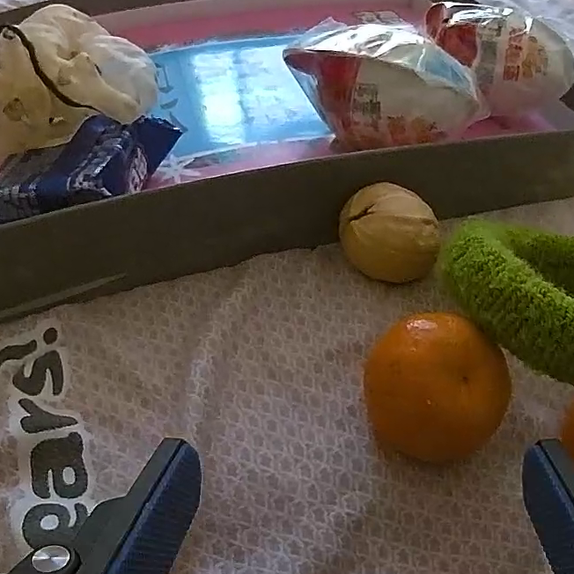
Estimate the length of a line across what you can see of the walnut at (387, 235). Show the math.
True span ≈ 3.1 cm
Edges: (373, 280), (404, 187)
Apparent span = √((404 − 373)² + (280 − 187)²) = 98 px
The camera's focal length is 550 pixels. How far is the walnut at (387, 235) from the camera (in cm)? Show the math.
Depth = focal length × true span / apparent span = 550 × 3.1 / 98 = 17.4 cm
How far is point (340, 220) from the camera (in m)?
0.17
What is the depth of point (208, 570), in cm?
11.1
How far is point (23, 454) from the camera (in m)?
0.12
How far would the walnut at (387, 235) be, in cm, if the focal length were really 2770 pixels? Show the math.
Depth = focal length × true span / apparent span = 2770 × 3.1 / 98 = 87.6 cm
